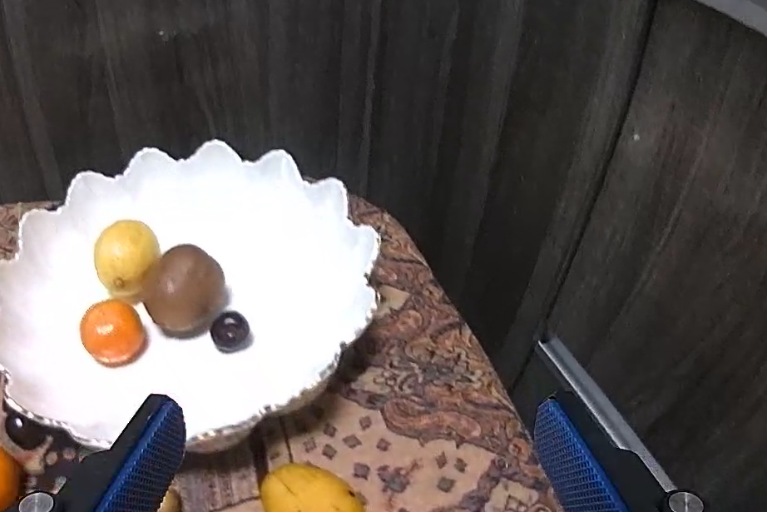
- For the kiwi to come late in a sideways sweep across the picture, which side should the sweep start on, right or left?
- right
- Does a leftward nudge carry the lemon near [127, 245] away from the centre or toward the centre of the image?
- away from the centre
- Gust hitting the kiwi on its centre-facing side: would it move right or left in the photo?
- left
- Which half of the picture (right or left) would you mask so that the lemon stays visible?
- right
